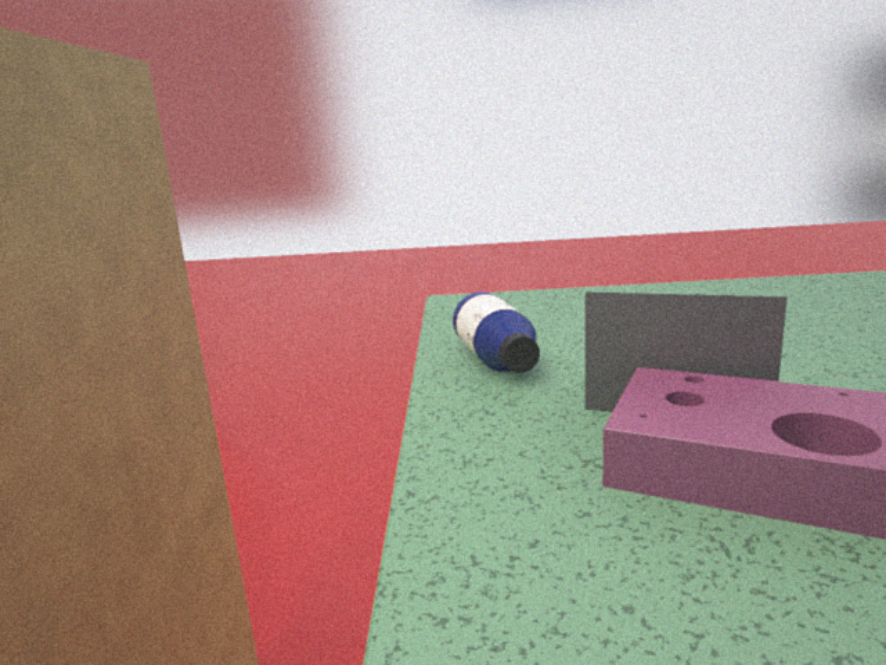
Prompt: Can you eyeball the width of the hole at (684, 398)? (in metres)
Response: 0.022 m

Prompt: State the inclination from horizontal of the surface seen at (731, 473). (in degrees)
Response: 90°

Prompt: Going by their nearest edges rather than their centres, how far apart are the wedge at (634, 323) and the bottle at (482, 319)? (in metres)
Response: 0.040 m

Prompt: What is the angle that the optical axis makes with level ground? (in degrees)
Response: 17°

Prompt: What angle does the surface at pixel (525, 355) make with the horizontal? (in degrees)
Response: 90°

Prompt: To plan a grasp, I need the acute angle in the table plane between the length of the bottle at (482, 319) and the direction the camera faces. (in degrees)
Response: 13°

